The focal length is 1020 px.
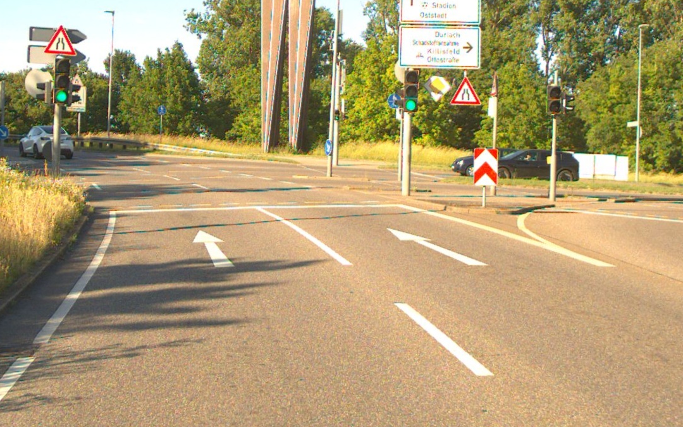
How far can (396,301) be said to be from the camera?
33.1 ft

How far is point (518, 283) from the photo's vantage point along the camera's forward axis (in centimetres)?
1158

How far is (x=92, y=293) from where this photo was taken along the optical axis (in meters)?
10.4

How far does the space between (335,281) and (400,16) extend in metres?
17.4

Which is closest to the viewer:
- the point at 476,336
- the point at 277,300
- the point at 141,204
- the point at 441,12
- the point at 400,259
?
the point at 476,336

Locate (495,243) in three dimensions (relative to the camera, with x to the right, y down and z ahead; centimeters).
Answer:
(234, 43, 1598)

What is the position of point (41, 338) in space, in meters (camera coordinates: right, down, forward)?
(-2.39, 0.96, 8.06)

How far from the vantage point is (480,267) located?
508 inches

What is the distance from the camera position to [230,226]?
18.1m

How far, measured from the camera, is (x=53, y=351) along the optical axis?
25.0 ft

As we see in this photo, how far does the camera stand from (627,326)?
9160 mm

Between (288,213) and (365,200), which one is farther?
(365,200)

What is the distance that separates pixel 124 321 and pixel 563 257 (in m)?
7.28

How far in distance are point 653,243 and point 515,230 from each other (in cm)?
228

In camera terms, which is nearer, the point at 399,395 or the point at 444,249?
the point at 399,395

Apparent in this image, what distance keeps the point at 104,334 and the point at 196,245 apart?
700 centimetres

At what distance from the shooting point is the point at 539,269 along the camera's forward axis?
13.0 meters

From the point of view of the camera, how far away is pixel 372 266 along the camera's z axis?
41.8ft

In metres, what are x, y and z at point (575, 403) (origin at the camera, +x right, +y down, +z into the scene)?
(1.39, 1.08, 6.34)

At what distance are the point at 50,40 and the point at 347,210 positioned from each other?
917 cm

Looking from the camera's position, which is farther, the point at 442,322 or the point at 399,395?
the point at 442,322

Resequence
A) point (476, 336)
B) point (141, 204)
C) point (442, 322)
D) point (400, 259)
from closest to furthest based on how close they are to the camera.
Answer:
point (476, 336), point (442, 322), point (400, 259), point (141, 204)

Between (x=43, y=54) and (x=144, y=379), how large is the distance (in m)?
20.6
